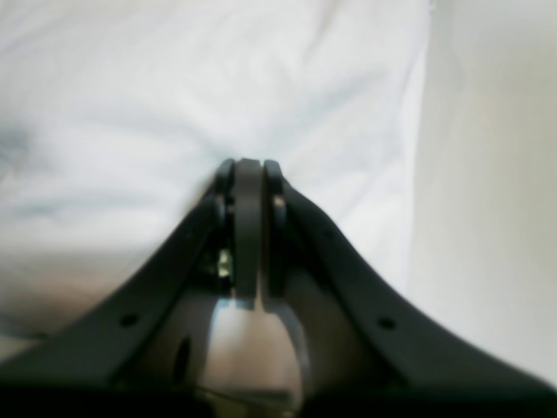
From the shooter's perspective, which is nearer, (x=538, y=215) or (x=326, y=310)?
(x=326, y=310)

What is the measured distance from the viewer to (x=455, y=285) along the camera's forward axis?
0.409 feet

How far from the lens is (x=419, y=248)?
129 mm

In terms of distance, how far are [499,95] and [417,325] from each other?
0.149 meters

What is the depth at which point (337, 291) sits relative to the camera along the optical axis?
0.213 ft

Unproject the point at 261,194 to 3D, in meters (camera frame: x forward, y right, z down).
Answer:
(0.100, -0.006, -0.004)

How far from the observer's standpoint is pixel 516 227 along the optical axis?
134mm

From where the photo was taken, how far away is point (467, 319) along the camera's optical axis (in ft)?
0.394

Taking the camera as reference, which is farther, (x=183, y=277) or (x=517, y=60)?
(x=517, y=60)

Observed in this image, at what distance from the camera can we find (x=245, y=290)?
3.76 inches

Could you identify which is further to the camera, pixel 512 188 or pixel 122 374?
pixel 512 188

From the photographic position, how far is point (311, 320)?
0.261ft

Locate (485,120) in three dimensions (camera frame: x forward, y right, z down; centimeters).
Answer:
(15.3, 9.5, -4.1)

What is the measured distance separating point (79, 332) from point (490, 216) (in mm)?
147

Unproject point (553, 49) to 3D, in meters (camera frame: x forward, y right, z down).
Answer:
(0.170, 0.140, -0.082)

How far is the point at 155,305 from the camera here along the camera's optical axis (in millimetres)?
59

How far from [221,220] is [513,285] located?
0.113 m

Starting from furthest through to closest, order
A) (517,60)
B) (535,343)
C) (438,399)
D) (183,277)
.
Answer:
1. (517,60)
2. (535,343)
3. (183,277)
4. (438,399)

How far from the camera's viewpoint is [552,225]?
134mm

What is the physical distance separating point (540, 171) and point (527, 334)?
70 millimetres

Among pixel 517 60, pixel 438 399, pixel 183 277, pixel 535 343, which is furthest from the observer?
pixel 517 60

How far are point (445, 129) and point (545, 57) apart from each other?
0.241 ft

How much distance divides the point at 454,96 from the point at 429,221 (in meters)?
0.068
